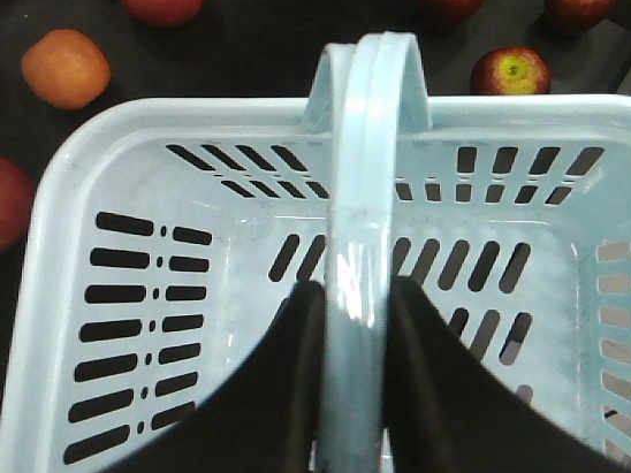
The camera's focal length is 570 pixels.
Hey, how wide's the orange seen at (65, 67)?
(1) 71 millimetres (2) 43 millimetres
(1)
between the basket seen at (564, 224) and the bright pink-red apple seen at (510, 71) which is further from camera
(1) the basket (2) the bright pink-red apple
(2)
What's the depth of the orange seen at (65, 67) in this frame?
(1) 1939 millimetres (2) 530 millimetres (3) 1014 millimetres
(2)
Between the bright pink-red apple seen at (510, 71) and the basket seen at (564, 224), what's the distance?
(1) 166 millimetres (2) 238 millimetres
(2)
